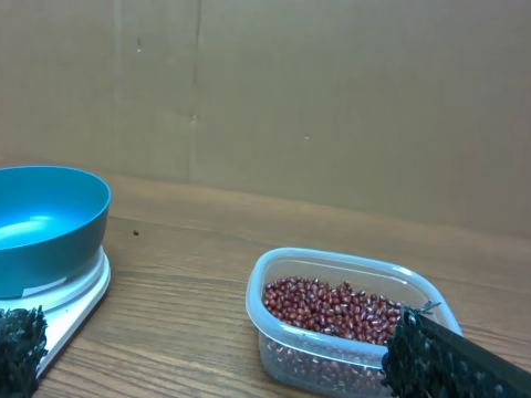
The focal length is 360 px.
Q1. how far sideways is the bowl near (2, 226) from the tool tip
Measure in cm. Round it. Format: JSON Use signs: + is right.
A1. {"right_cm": -23}

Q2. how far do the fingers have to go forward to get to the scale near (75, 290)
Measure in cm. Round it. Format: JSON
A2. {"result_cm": 18}

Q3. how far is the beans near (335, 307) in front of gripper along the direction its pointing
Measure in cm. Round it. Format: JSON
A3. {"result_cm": 17}

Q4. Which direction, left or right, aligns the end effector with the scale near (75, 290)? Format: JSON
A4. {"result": "left"}

